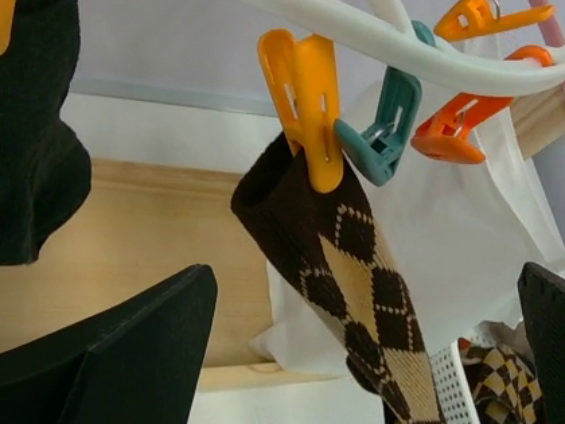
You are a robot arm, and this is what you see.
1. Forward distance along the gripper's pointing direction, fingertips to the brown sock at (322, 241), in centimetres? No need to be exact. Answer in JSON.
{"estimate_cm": 4}
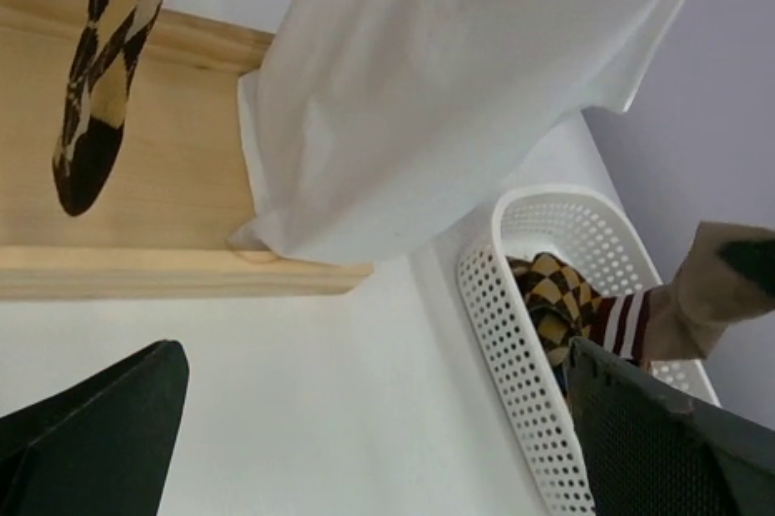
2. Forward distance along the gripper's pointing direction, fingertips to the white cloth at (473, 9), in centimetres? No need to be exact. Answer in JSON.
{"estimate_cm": 30}
